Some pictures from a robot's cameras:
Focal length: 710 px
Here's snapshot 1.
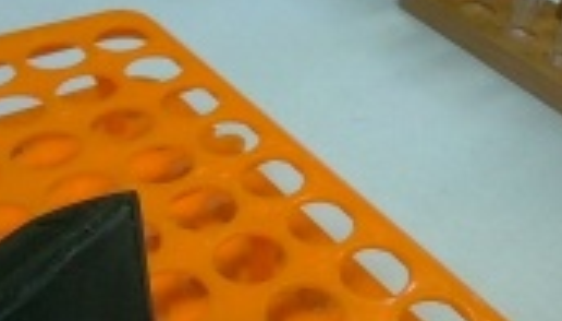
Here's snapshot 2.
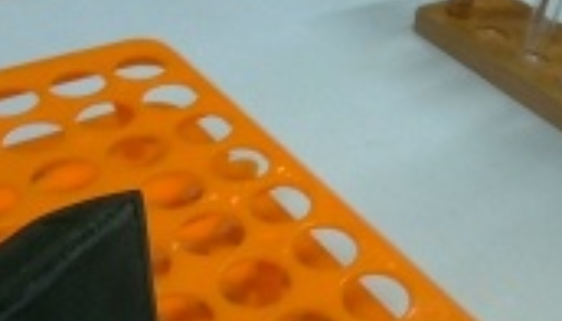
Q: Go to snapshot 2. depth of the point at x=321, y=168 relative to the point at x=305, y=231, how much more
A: Looks like 10.0 centimetres.
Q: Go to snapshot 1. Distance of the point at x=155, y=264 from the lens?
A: 18.4 centimetres from the camera.
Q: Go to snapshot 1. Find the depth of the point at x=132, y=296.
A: 8.4 centimetres, roughly.
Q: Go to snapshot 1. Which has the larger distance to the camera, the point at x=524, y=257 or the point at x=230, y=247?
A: The point at x=524, y=257, it's more distant.
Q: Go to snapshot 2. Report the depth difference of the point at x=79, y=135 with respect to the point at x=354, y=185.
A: -5.8 centimetres, approximately.
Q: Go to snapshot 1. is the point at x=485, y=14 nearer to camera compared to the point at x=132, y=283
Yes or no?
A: No.
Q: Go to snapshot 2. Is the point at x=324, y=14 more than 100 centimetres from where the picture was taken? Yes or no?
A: No.
